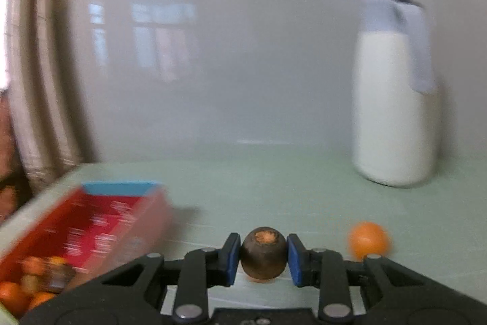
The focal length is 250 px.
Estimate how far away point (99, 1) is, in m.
0.412
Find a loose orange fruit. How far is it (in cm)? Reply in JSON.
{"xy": [369, 241], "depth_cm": 19.8}
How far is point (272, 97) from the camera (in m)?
0.433
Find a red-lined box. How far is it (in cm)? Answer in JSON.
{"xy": [84, 231], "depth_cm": 29.6}
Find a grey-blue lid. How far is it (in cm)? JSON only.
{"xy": [383, 13], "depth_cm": 22.9}
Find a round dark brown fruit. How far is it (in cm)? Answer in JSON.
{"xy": [263, 258], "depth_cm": 11.8}
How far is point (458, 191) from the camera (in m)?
0.278
